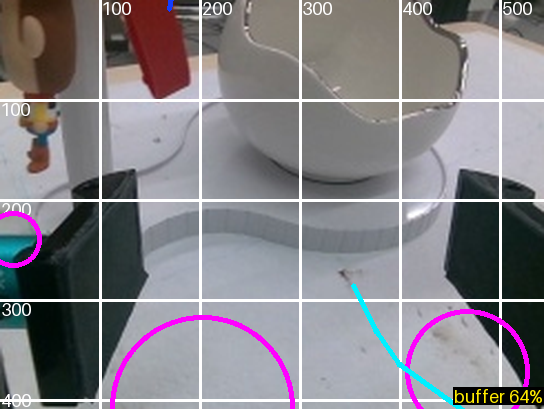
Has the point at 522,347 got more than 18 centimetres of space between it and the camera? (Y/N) N
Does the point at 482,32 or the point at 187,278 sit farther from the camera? the point at 482,32
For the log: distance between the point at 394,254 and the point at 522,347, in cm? 17.6 centimetres
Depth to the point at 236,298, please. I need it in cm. 21.9 centimetres
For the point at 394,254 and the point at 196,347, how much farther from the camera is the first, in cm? 6.4 centimetres
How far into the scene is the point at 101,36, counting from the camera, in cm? 18.4 centimetres
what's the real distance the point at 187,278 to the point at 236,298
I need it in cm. 2.5 centimetres
